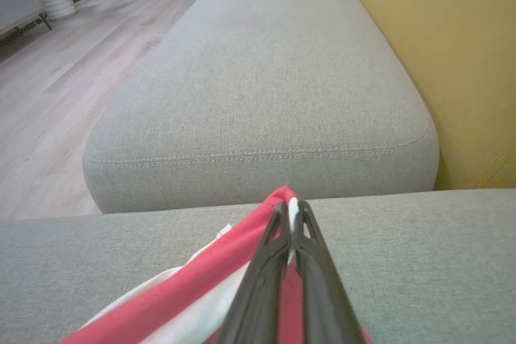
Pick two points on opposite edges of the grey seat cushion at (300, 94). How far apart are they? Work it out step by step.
Actual span ≈ 49.3 cm
Edge pixels: (108, 108), (414, 87)
Apparent span = sqrt((414 - 108)^2 + (108 - 87)^2) = 307 px
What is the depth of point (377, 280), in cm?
16.9
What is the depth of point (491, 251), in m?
0.180
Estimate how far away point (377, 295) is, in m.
0.162
